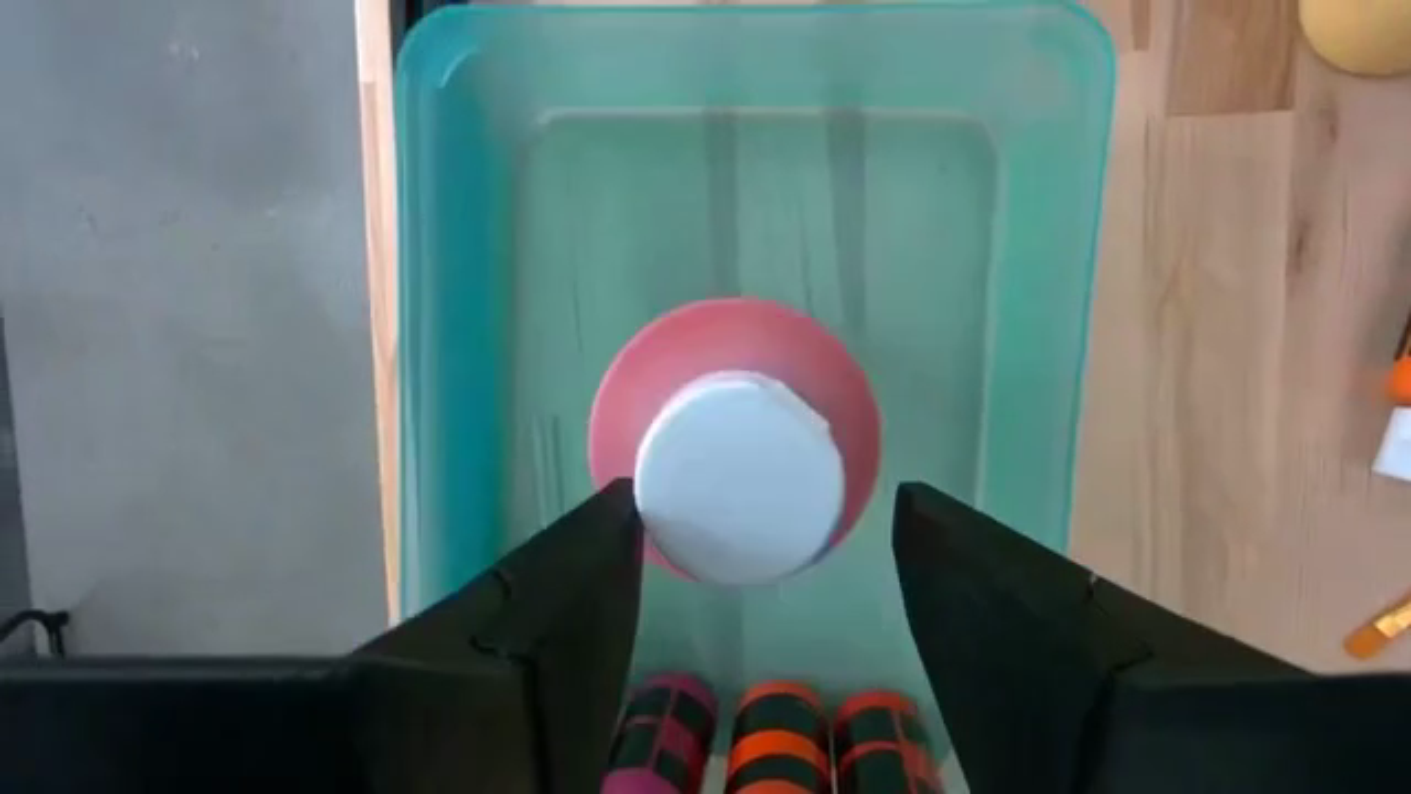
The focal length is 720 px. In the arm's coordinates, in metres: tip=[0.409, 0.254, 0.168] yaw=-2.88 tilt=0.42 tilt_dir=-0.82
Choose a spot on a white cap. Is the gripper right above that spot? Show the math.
White cap: pixel (737, 475)
Where the gripper would land: (776, 527)
Gap right in the picture: about -0.003 m
Gap up in the picture: about 0.009 m
Picture right, in the arm's axes = (cos(yaw), sin(yaw)) = (cos(-2.88), sin(-2.88)) = (-0.966, -0.259)
Picture up, in the arm's axes = (-sin(yaw), cos(yaw)) = (0.259, -0.966)
Move = gap right * picture right + gap up * picture up = -0.003 * (-0.966, -0.259) + 0.009 * (0.259, -0.966) = (0.005, -0.008) m
New position = tip + move = (0.409, 0.254) + (0.005, -0.008) = (0.414, 0.246) m
Length of the move = sqrt(0.005^2 + (-0.008)^2) = 0.009 m
Lined up (within 0.02 m)? 0.009 < 0.02, so yes
